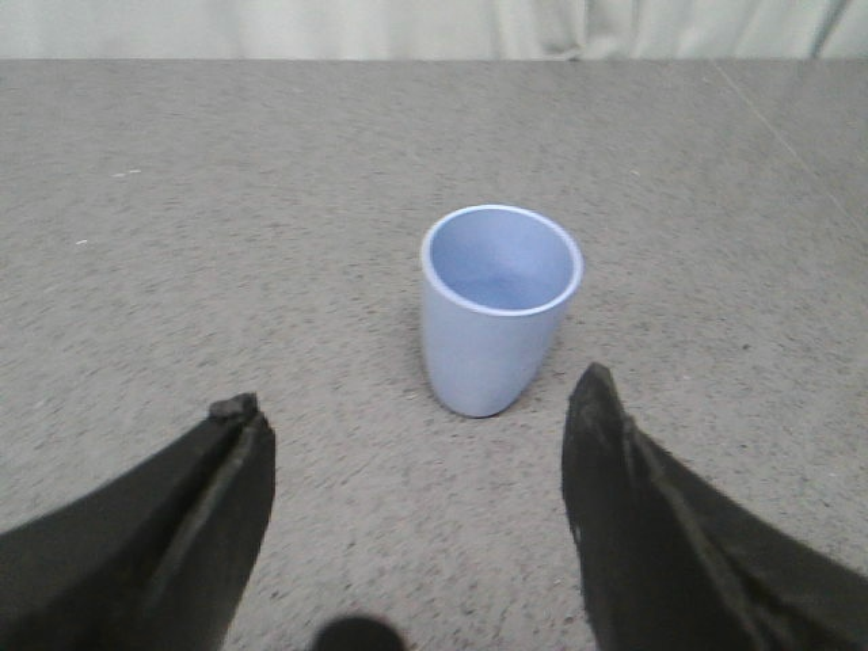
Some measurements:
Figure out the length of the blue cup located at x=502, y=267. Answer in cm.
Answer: 11.7 centimeters
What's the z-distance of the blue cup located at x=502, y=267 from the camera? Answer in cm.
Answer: 37.6 centimeters
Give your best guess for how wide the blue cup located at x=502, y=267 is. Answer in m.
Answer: 0.070 meters
